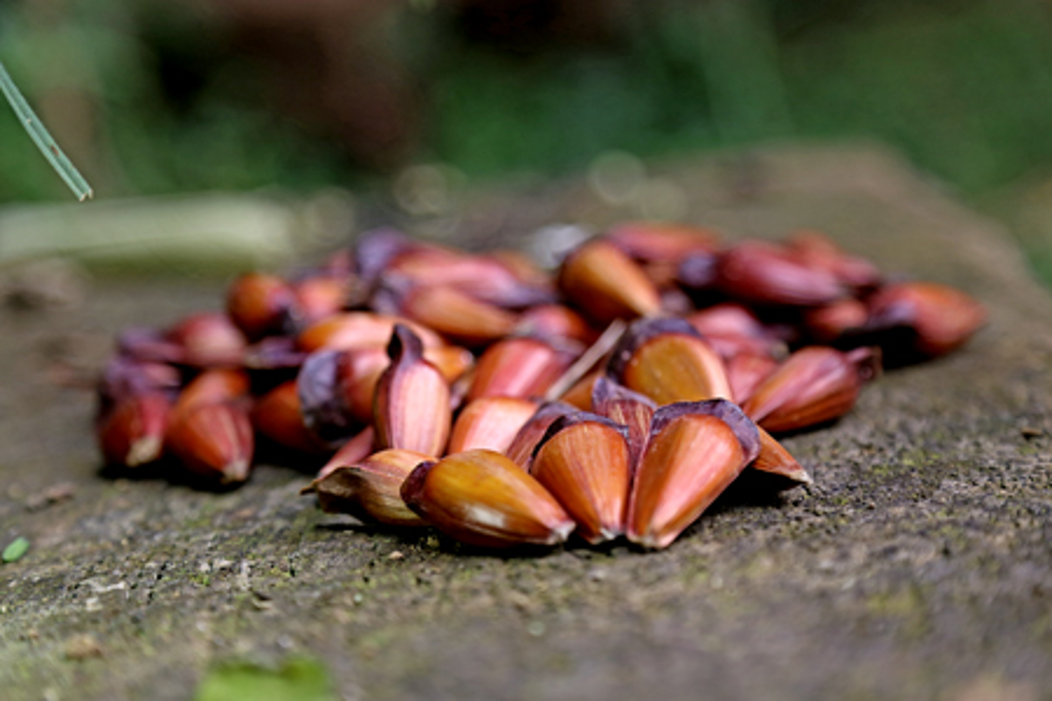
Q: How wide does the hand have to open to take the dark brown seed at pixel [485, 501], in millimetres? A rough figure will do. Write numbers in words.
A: twenty-one millimetres
